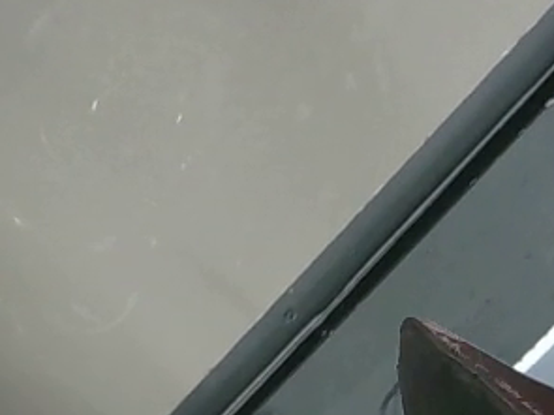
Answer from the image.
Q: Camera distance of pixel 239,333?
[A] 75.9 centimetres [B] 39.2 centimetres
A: [B]
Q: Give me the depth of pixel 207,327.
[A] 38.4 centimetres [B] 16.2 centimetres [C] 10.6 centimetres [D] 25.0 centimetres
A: [A]
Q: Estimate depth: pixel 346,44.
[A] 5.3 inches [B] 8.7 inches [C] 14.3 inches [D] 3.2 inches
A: [C]
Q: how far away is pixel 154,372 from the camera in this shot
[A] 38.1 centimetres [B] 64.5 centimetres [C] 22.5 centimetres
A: [A]
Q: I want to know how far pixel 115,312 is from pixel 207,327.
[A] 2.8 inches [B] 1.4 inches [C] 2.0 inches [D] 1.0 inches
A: [C]
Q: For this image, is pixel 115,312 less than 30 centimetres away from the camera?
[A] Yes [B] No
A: [B]
